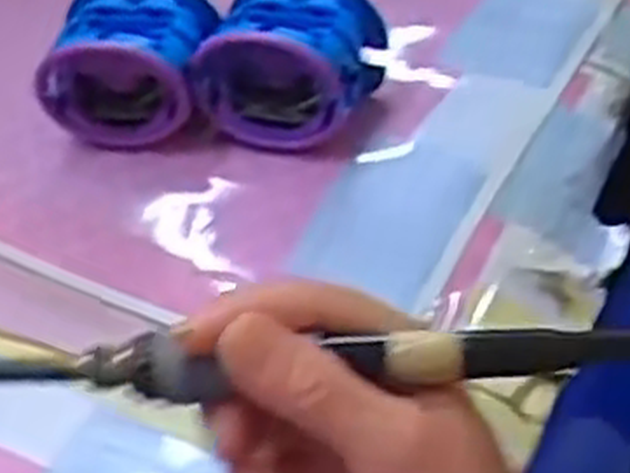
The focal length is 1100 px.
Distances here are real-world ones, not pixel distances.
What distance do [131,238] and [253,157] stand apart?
90mm

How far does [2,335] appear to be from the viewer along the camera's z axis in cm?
51.7

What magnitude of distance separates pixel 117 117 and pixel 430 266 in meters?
0.188

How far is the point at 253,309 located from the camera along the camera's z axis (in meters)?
0.297

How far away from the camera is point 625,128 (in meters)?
0.665

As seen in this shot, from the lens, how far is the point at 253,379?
0.944 ft

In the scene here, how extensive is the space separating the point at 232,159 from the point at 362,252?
3.80 inches

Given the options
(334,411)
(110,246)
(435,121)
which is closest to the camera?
(334,411)

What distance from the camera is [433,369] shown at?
1.020 ft

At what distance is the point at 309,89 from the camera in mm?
579

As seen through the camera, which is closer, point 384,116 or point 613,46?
point 384,116

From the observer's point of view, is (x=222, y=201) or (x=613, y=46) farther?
(x=613, y=46)

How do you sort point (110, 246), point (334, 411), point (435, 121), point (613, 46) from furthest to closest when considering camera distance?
point (613, 46)
point (435, 121)
point (110, 246)
point (334, 411)

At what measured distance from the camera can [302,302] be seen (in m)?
0.310

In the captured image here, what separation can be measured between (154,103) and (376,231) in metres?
0.137

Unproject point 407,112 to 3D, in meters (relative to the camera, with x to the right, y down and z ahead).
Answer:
(0.052, -0.070, 0.634)

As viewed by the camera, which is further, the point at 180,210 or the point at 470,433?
the point at 180,210

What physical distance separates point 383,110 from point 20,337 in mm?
242

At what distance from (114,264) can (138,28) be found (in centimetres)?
13.3

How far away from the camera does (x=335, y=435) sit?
0.293 m

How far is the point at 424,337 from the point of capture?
1.019 feet

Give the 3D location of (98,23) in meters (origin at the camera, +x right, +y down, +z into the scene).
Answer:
(-0.116, -0.115, 0.589)

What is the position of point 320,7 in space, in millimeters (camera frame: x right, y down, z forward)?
(3, -123, 597)
